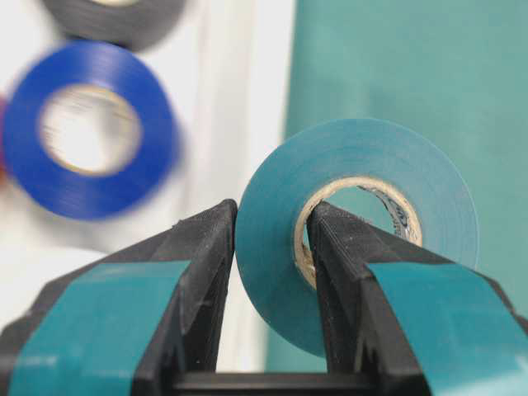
Prompt: In this picture, how far from the camera is the blue tape roll at pixel [74, 194]?
1. 157.1 cm
2. 42.2 cm
3. 81.4 cm
4. 21.8 cm
Response: 4. 21.8 cm

Prompt: What does the blue tape roll at pixel [74, 194] measure across?
1. 7.0 cm
2. 3.3 cm
Response: 1. 7.0 cm

